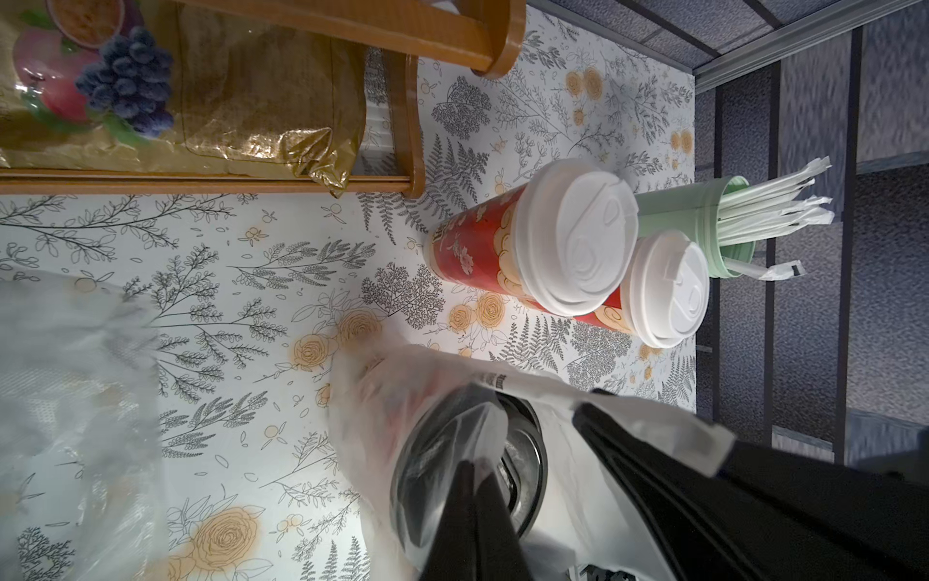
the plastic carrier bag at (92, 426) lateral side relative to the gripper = left
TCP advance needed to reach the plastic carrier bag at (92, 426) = 8.7 cm
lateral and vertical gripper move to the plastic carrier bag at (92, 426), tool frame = 24.1 cm to the left; 7.9 cm down
